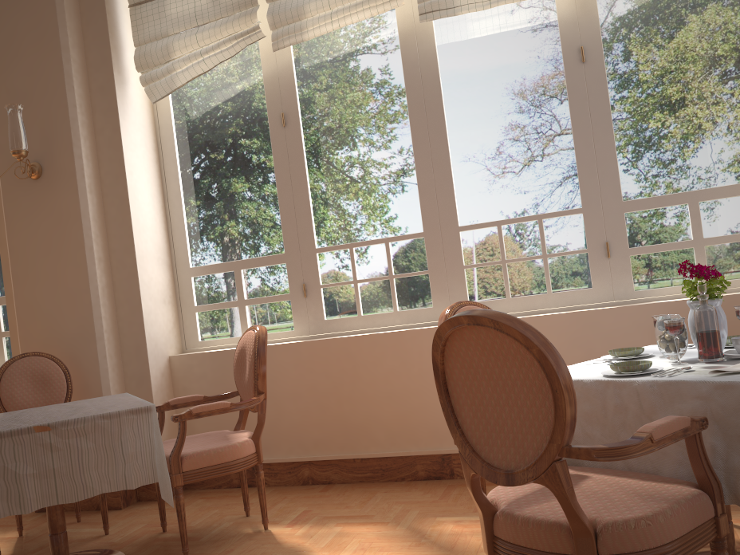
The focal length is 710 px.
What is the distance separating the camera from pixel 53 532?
9.51ft

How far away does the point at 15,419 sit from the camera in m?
2.86

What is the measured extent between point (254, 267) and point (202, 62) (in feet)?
3.93

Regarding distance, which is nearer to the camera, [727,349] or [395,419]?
[727,349]

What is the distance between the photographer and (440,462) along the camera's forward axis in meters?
3.69

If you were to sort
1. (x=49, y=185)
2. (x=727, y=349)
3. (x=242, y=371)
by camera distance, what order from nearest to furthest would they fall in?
(x=727, y=349), (x=242, y=371), (x=49, y=185)

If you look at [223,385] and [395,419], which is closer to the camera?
[395,419]

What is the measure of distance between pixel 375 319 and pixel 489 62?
1506 millimetres

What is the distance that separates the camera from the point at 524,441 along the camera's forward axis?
5.20ft

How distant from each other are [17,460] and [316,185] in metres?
2.16

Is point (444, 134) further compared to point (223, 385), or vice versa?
point (223, 385)

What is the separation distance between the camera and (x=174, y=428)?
4.14 metres

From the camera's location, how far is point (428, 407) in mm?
3706

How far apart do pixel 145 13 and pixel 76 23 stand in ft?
1.29

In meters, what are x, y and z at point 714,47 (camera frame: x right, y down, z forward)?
(1.65, -1.10, 3.43)

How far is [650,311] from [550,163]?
2.95 feet

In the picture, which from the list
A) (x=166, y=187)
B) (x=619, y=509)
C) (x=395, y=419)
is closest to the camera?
(x=619, y=509)

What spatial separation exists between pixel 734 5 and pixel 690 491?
8.77ft

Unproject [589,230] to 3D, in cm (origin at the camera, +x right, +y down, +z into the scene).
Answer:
(111, -24, 360)

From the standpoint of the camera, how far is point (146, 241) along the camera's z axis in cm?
413

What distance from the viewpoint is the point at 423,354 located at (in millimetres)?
3711

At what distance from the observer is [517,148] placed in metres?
3.72

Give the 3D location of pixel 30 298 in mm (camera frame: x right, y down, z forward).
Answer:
(-1954, 122, 4061)
